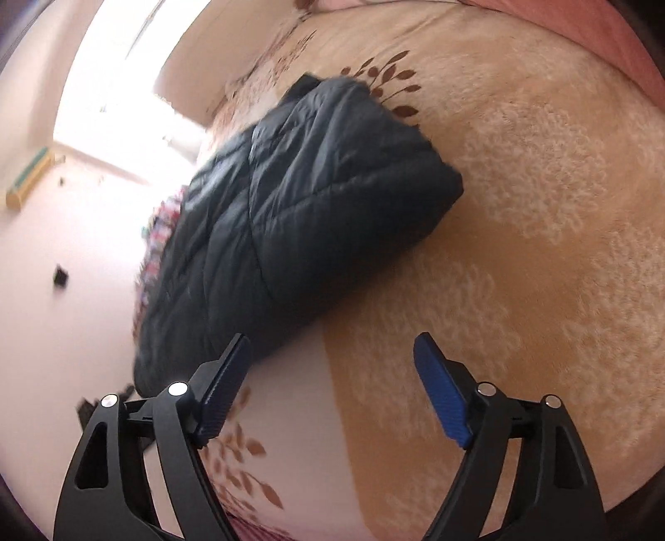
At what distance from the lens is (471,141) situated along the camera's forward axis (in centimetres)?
13.7

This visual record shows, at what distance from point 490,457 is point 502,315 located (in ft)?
0.27

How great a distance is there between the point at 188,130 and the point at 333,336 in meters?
3.84

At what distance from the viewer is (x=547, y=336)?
86 mm

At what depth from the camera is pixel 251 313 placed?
0.537 ft

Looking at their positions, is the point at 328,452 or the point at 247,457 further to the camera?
the point at 247,457

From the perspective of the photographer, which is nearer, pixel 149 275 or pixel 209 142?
pixel 209 142

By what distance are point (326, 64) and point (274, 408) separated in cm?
51.6

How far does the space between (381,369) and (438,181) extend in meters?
0.11

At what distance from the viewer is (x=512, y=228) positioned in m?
0.11

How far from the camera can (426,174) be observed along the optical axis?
0.12 meters

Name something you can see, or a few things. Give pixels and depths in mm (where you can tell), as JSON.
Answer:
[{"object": "pale wall", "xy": [62, 271]}, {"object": "bedspread", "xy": [540, 207], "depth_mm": 100}, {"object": "bright window", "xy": [121, 83]}]

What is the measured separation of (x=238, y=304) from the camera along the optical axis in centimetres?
16.5

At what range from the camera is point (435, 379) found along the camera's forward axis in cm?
8.6

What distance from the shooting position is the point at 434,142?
6.25 inches

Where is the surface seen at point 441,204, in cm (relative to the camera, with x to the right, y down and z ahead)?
(5.8, -3.6, 12.3)

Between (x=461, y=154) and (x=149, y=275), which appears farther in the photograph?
(x=149, y=275)

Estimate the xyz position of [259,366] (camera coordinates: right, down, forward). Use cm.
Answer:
(-6.8, 9.1, 23.0)
